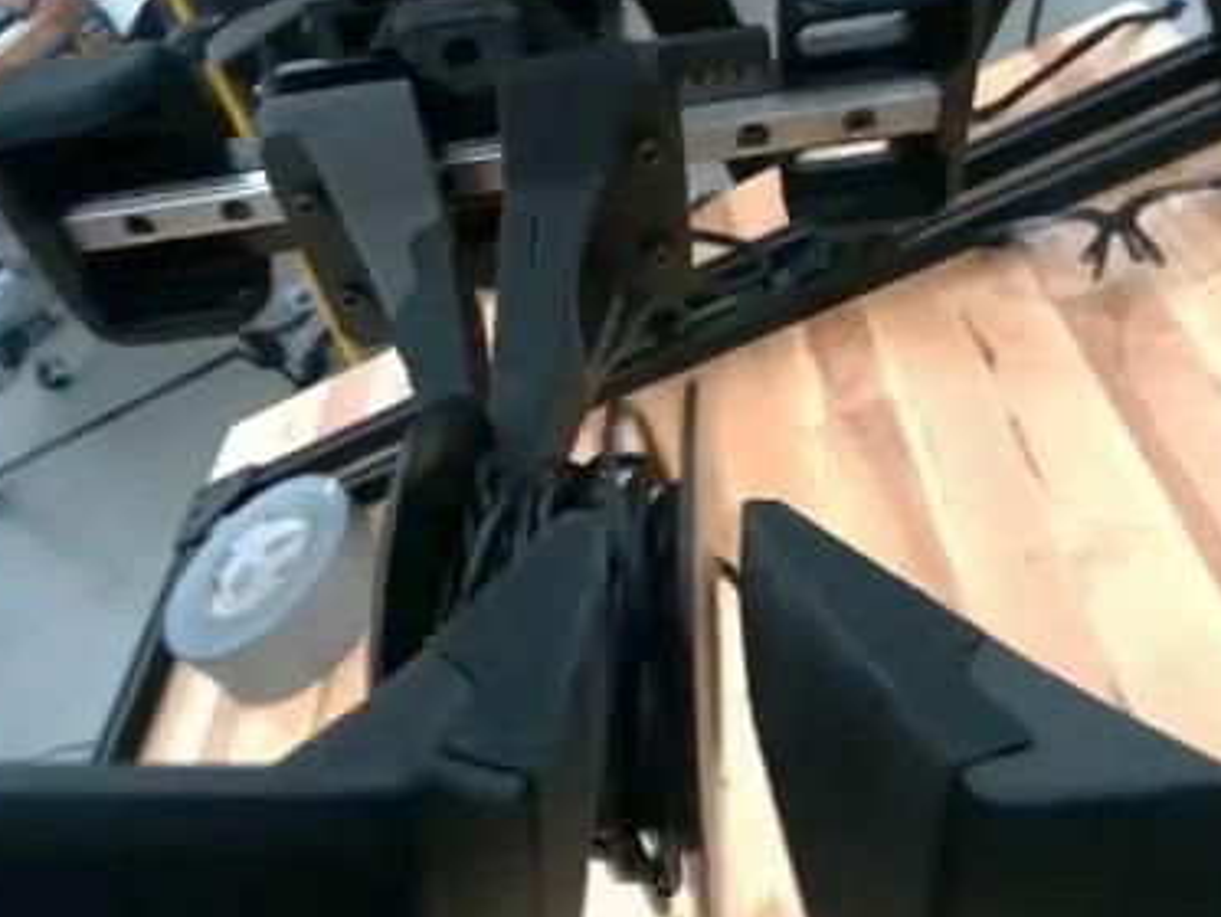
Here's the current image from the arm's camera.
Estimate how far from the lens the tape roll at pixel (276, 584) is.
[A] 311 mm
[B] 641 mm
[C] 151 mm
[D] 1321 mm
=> B
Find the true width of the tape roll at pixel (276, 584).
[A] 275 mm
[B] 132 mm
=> B
